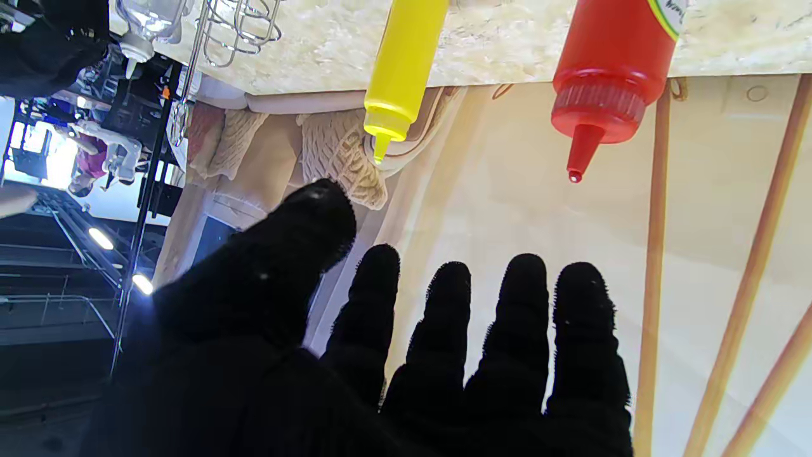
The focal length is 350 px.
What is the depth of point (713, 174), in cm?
31.6
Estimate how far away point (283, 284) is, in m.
0.066
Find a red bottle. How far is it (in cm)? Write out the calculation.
Pixel: (609, 70)
Endpoints: (556, 70), (657, 99)
Size in the image = sqrt((657 - 556)^2 + (99 - 70)^2) = 105 px
Physical size: about 4.5 cm
Depth = focal length * physical size / size in the image = 350 * 4.5 / 105 = 15.0 cm
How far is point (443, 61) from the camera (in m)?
0.417
